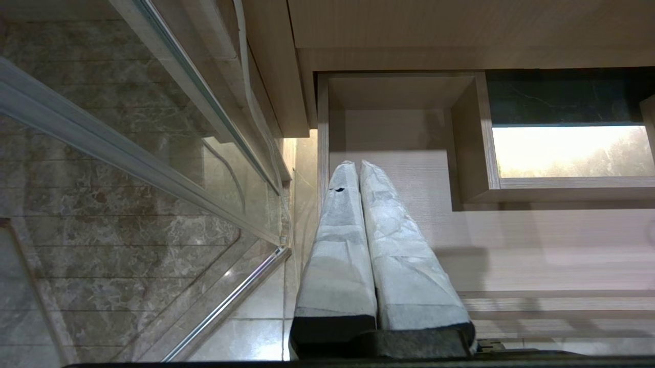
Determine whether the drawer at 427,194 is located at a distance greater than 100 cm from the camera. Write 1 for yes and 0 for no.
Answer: 0
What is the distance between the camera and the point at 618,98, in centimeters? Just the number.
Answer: 69.1
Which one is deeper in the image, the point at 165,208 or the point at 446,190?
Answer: point at 165,208
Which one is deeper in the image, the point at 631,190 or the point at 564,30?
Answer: point at 631,190
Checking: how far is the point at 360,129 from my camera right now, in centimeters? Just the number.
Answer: 65.6
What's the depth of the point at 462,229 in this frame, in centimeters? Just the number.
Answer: 60.7
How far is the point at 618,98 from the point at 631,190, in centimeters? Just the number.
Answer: 27.8
